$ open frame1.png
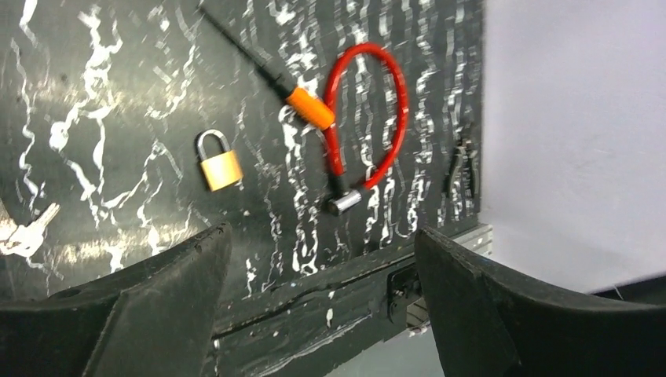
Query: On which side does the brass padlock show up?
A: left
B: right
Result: A: left
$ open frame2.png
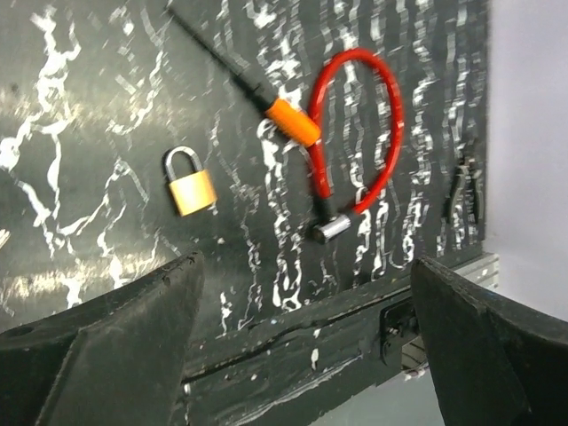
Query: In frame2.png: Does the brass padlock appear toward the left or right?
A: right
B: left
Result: B: left
